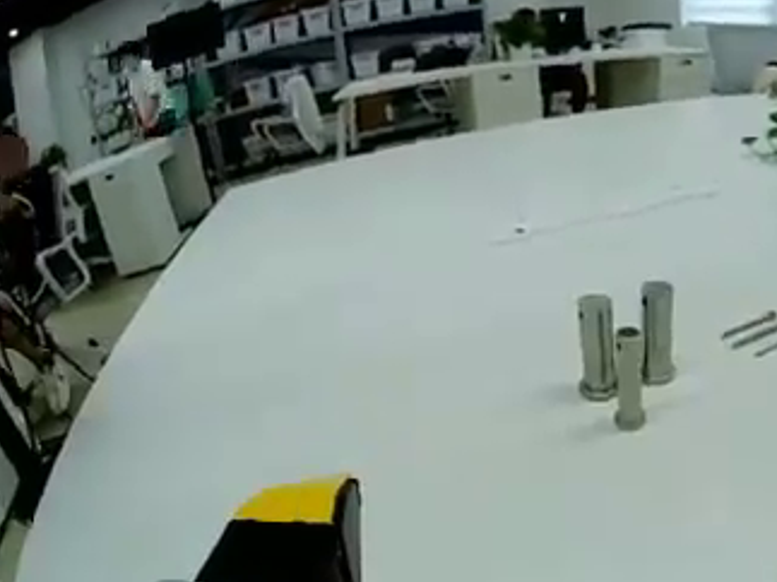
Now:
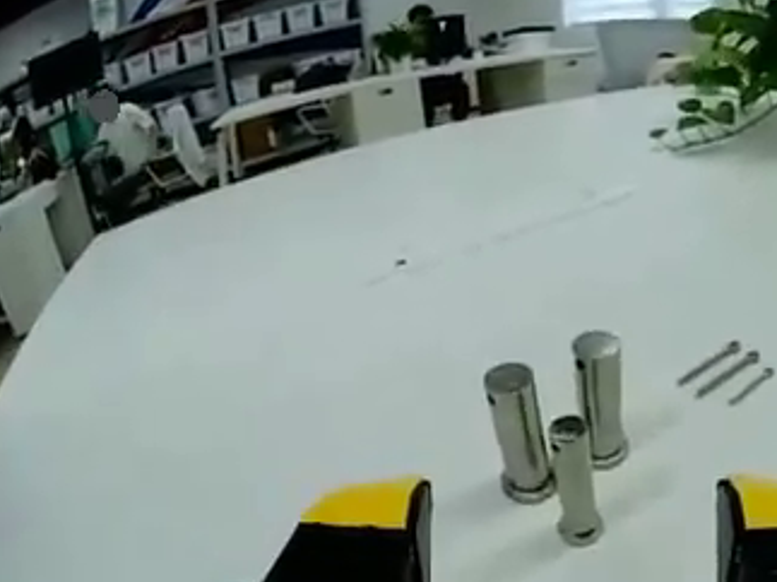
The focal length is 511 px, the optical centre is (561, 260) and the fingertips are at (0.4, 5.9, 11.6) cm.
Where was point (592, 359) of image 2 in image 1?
[652, 300]
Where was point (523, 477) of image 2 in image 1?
[595, 381]
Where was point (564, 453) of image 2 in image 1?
[623, 354]
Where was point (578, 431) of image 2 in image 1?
[634, 338]
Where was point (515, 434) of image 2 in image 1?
[594, 347]
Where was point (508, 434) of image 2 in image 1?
[589, 345]
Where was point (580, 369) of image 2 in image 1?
[644, 305]
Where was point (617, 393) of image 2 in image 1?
[669, 327]
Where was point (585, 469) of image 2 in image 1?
[637, 374]
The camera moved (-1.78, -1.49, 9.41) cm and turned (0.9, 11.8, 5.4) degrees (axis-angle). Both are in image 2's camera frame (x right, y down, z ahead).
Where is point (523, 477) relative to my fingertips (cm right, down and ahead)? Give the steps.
Match in image 1: (595, 381)
Lens distortion: too large to triangulate
Estimated depth ≈ 20.3 cm
Right of the camera ≈ -1.6 cm
Down from the camera ≈ 9.3 cm
Offset = (right, down, depth) - fingertips = (-1.6, 9.3, 20.3) - (0.4, 5.9, 11.6) = (-2.0, 3.4, 8.7) cm
Would the fingertips close on that exact spot? no
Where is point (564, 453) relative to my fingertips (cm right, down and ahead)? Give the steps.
Match in image 1: (623, 354)
Lens distortion: too large to triangulate
Estimated depth ≈ 16.5 cm
Right of the camera ≈ 0.1 cm
Down from the camera ≈ 6.6 cm
Offset = (right, down, depth) - fingertips = (0.1, 6.6, 16.5) - (0.4, 5.9, 11.6) = (-0.3, 0.7, 4.9) cm
Would the fingertips close on that exact spot? no
